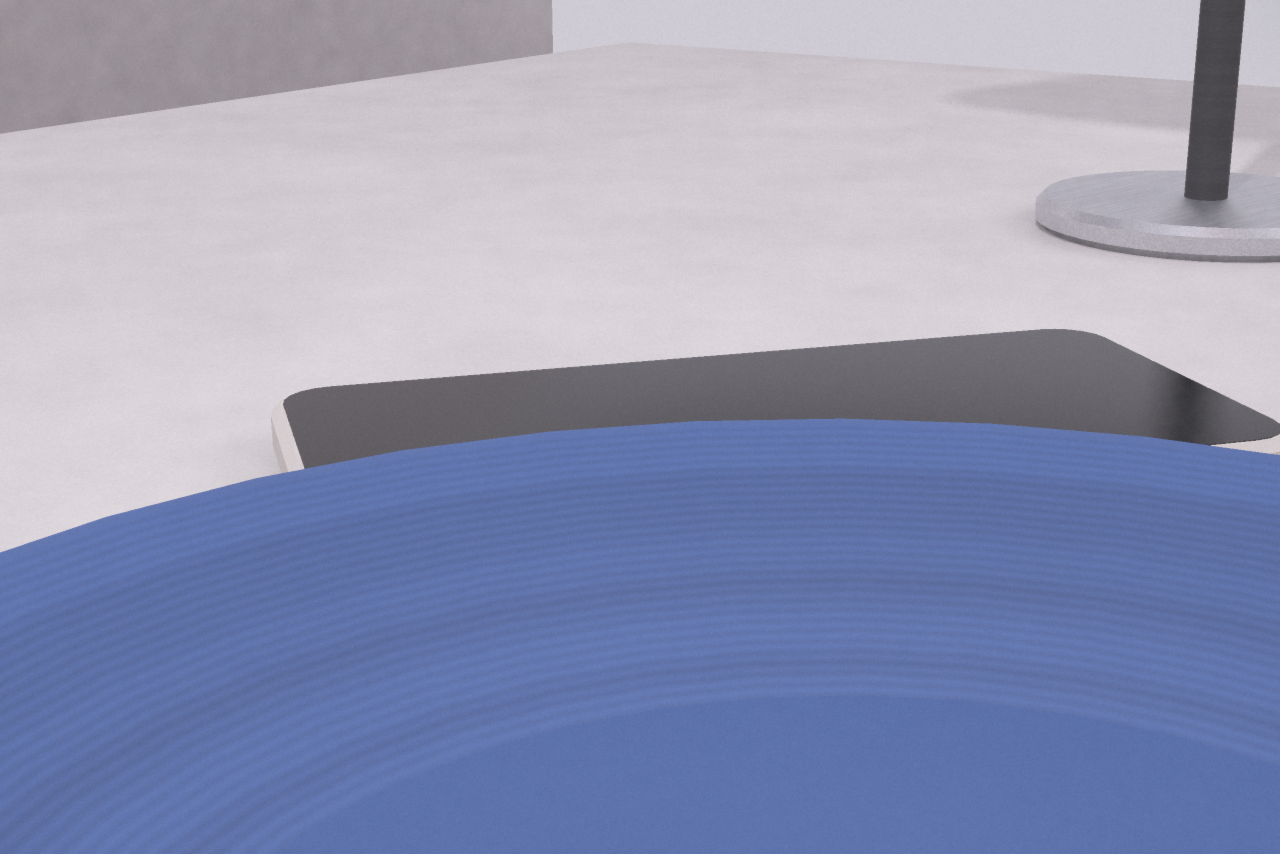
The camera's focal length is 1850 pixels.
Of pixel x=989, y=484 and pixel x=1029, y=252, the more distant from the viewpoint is pixel x=1029, y=252.
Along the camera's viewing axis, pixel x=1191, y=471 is 23cm out.
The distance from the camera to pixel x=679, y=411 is 29cm.
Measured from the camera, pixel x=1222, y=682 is 20cm away.
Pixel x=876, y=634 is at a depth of 21cm.
